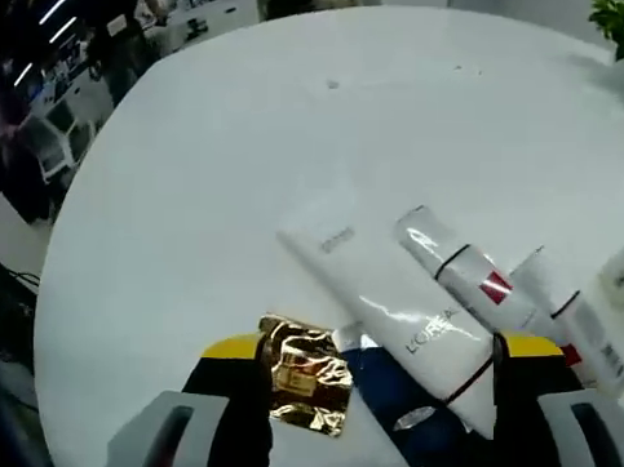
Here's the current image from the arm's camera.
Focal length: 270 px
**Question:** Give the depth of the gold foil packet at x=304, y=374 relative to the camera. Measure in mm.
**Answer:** Roughly 143 mm.

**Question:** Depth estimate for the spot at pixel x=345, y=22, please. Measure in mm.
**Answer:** Looks like 512 mm.

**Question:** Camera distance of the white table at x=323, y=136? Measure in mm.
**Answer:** That's 255 mm.

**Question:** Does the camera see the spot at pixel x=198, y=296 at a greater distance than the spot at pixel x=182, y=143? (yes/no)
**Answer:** no

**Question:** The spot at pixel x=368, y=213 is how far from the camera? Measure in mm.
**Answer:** Maybe 195 mm.

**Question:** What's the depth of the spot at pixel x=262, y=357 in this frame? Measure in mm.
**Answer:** Looks like 95 mm.

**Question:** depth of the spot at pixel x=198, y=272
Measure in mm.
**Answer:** It's 195 mm away.

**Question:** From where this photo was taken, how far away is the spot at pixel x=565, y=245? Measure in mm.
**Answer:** 146 mm from the camera.

